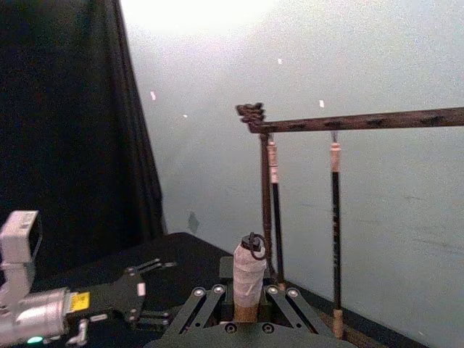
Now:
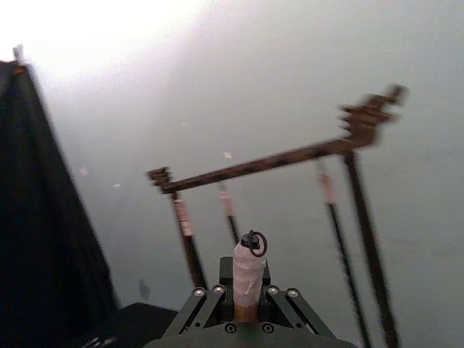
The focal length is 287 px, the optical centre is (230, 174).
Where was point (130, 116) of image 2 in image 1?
[214, 43]
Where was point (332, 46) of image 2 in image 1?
out of view
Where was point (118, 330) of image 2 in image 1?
[166, 252]
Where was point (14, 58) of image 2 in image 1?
out of view
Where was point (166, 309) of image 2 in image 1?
[211, 245]
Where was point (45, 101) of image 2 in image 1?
[124, 16]
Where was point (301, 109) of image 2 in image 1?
[440, 61]
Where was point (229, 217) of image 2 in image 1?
[333, 173]
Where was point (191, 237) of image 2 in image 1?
[276, 185]
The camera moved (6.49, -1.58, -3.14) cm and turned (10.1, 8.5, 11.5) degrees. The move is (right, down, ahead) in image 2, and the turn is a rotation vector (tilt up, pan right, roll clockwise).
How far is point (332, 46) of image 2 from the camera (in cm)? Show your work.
Same point in image 1: out of view, so can't triangulate
Depth ≈ 37.2 cm
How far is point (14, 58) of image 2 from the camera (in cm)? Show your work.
Same point in image 1: out of view, so can't triangulate
Depth ≈ 97.7 cm
